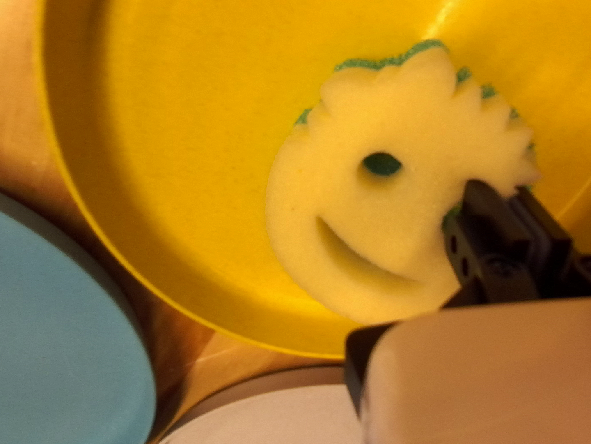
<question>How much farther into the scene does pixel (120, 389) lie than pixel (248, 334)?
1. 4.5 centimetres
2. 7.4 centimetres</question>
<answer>1.</answer>
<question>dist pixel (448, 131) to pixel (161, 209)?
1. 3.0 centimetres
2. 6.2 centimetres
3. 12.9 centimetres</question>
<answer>3.</answer>
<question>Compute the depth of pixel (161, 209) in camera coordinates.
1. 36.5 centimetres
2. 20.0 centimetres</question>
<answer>2.</answer>
